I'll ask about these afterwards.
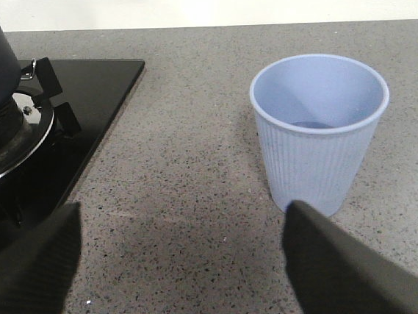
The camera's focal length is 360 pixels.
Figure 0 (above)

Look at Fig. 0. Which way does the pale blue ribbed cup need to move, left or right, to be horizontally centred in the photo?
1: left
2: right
1: left
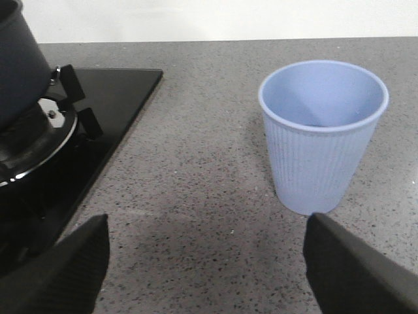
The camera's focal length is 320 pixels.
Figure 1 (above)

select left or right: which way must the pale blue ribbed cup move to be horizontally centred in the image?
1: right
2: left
2: left
